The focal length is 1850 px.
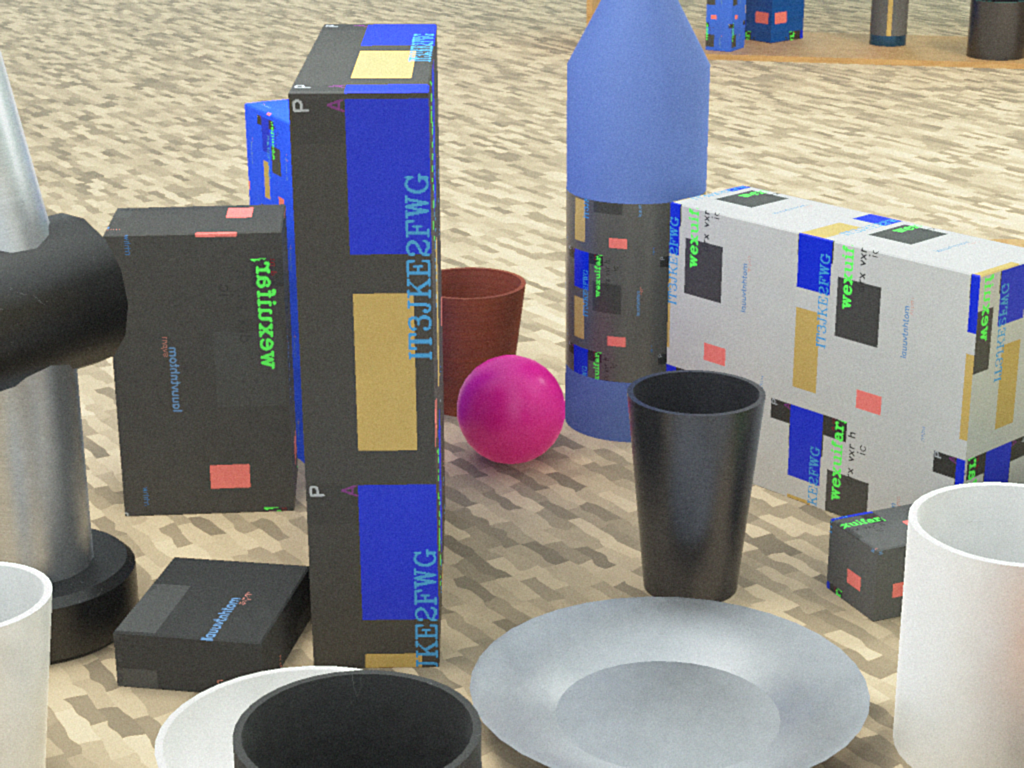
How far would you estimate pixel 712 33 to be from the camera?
101.24 inches

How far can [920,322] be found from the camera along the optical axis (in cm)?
98.3

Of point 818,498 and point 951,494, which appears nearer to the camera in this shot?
point 951,494

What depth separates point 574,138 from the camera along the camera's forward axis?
1.131m

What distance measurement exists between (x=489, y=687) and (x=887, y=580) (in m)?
0.222

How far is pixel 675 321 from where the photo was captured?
1.121 metres

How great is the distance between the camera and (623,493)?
1.092m

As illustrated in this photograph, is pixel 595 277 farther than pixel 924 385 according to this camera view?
Yes

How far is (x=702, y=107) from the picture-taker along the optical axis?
3.680ft

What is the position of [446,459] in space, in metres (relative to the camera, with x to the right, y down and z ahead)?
(-0.041, 0.047, 1.144)

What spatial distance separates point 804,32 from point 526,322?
57.77 inches

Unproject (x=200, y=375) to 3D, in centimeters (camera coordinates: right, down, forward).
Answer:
(-17.5, -0.5, 103.7)

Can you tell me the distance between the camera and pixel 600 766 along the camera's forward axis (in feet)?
2.569

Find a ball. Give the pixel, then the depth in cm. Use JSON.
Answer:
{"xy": [511, 409], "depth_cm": 109.8}

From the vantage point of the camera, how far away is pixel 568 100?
1.135m

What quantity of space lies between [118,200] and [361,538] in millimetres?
1008

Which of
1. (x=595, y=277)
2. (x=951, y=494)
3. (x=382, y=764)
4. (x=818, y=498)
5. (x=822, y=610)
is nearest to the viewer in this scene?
(x=382, y=764)

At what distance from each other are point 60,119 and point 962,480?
1462 mm

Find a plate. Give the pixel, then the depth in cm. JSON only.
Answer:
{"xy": [669, 687], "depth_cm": 86.1}
